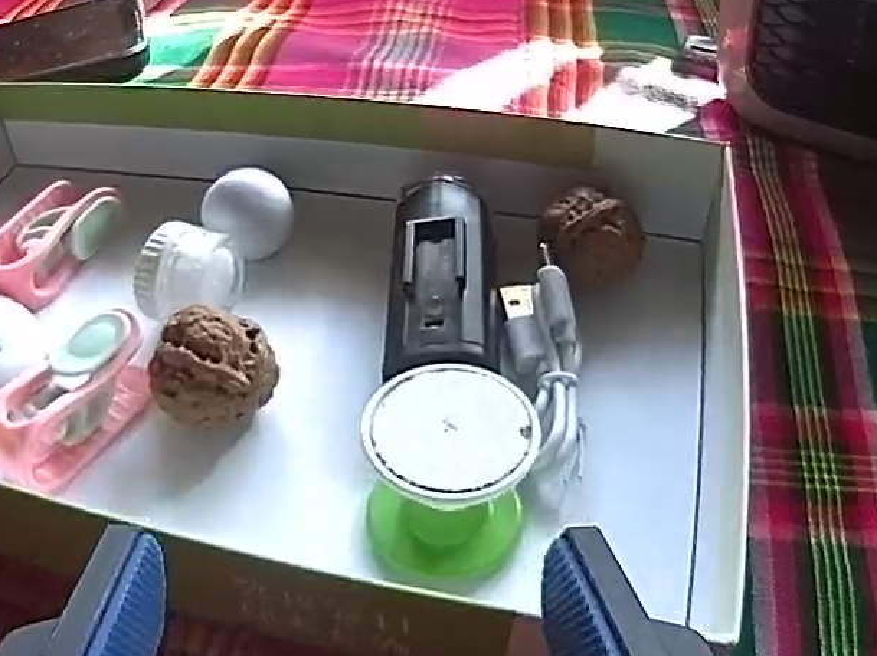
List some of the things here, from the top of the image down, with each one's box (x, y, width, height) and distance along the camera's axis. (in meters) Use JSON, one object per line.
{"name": "white ball", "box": [202, 167, 92, 93], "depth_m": 0.241}
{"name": "black cylindrical device", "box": [382, 176, 116, 205], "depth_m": 0.208}
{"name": "white USB cable", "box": [501, 258, 81, 248], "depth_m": 0.210}
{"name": "brown walnut", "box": [150, 305, 129, 122], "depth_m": 0.193}
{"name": "green suction cup holder", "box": [361, 364, 180, 217], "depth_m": 0.163}

